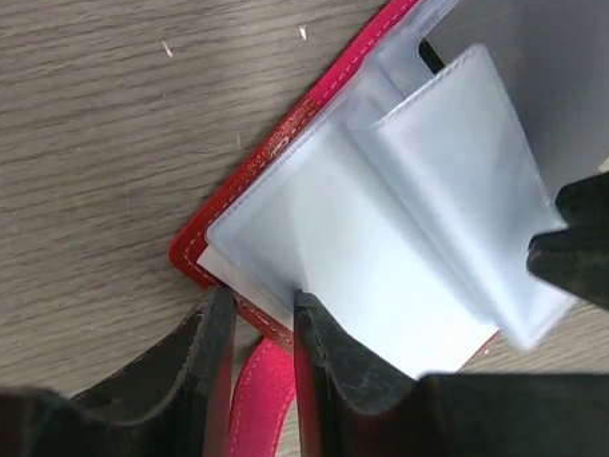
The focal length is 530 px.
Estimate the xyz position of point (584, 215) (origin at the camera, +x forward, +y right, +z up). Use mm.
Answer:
(141, 73, 3)

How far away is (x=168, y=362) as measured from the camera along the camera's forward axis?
8.9cm

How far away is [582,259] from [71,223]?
0.124 m

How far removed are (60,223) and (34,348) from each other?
0.037 m

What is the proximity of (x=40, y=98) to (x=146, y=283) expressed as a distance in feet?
0.179

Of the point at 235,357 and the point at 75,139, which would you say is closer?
the point at 75,139

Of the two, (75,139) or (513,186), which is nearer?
(75,139)

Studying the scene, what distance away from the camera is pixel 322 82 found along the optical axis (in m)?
0.138

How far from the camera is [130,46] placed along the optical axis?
0.124m

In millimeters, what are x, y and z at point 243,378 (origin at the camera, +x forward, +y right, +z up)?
(153, -18, -44)

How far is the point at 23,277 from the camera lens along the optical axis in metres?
0.132

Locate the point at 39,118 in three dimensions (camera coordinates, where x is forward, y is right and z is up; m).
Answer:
(0.123, -0.064, 0.027)

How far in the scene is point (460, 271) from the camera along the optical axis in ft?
0.520

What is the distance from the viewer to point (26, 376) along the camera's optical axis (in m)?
0.140

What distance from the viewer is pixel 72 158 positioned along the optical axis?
12.8cm

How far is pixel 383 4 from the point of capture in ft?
0.457

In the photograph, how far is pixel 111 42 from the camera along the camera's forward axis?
0.123 meters

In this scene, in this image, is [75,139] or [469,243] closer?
[75,139]

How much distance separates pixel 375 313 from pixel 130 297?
0.072 metres

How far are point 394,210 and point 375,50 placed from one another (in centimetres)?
4.3

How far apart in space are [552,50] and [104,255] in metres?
0.133
